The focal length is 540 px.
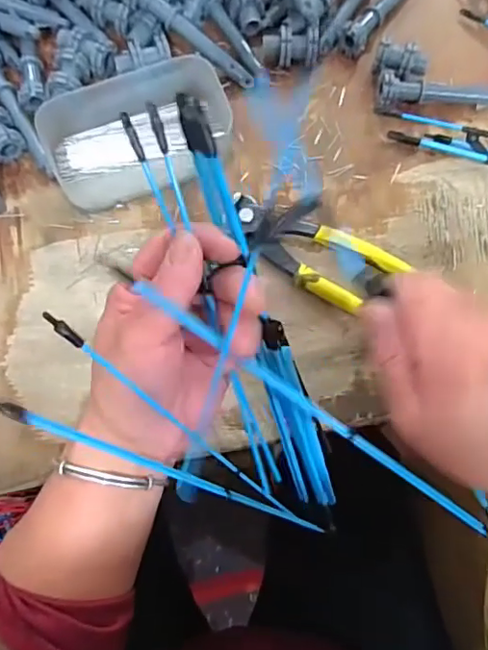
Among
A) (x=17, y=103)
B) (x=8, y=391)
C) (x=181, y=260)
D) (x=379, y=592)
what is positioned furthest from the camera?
(x=379, y=592)

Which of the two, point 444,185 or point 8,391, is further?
point 444,185

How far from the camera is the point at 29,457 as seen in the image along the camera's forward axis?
34.1cm

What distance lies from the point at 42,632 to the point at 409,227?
1.106ft

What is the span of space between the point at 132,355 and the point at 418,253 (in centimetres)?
22.9

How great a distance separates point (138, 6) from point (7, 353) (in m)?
0.25

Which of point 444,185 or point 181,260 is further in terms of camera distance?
point 444,185

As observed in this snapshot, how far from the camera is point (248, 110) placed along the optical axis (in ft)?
1.34

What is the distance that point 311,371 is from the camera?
0.36 m

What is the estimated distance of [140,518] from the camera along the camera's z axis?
282 millimetres

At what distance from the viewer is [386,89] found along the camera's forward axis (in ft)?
1.29

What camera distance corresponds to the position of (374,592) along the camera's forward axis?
434mm

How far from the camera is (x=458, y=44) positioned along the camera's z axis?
0.43 metres

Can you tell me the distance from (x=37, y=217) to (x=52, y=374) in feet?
0.35

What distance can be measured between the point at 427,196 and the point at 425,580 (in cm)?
33.8

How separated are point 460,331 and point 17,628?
0.25m

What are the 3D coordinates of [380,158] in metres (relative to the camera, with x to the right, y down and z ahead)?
(0.097, -0.113, 0.399)

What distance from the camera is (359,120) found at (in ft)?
1.34

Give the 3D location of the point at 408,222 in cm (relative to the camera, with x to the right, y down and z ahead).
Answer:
(11.5, -6.7, 38.8)

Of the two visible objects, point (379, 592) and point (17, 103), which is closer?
point (17, 103)

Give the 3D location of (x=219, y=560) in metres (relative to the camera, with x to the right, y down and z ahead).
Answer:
(-0.048, 0.491, 1.050)

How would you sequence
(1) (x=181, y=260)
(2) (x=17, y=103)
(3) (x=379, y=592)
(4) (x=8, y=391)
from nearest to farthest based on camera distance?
(1) (x=181, y=260), (4) (x=8, y=391), (2) (x=17, y=103), (3) (x=379, y=592)

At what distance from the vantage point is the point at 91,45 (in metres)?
0.39
